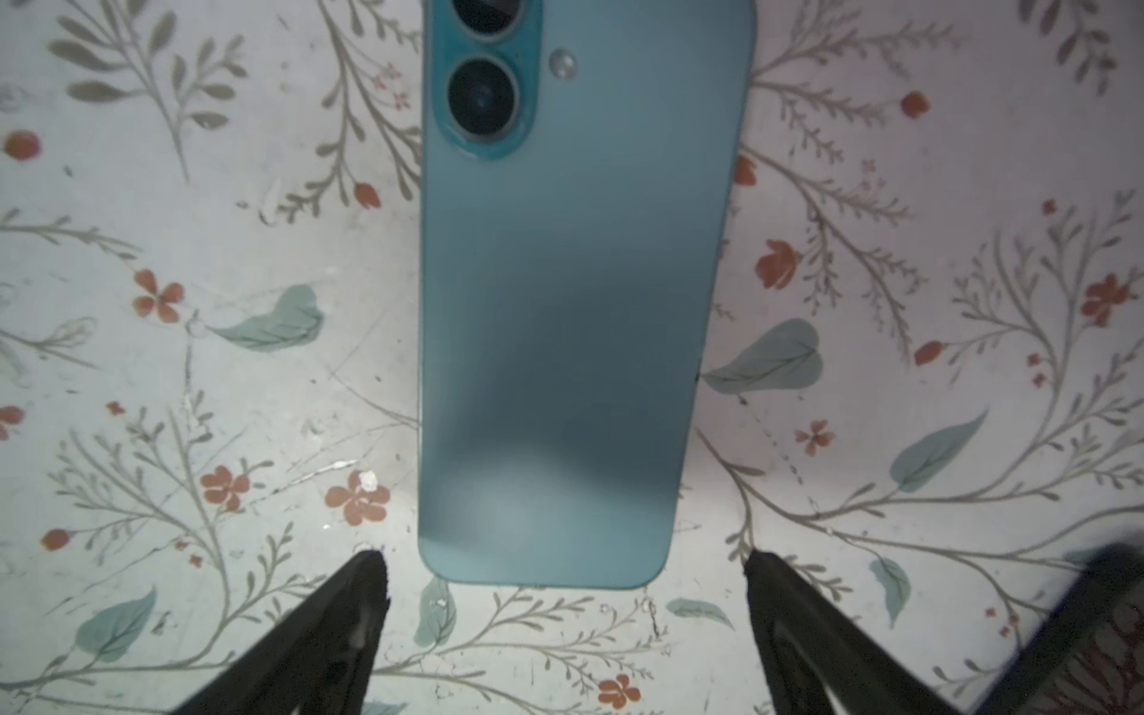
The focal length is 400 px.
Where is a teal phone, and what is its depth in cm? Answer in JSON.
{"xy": [586, 98], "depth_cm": 9.0}
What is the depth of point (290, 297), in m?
0.100
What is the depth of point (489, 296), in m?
0.098
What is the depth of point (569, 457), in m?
0.109
